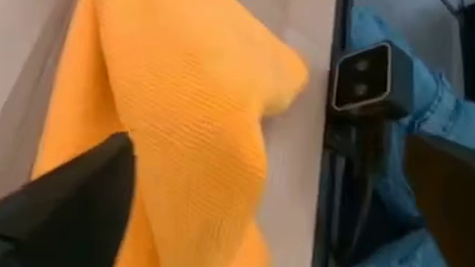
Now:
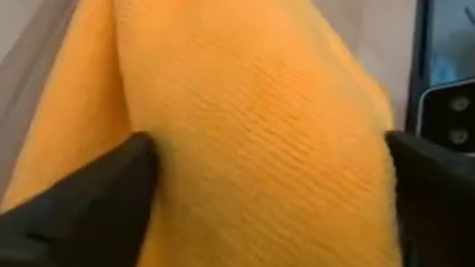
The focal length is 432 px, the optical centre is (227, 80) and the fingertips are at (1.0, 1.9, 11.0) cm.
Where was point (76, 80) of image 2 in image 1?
[76, 70]
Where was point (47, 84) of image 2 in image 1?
[57, 75]
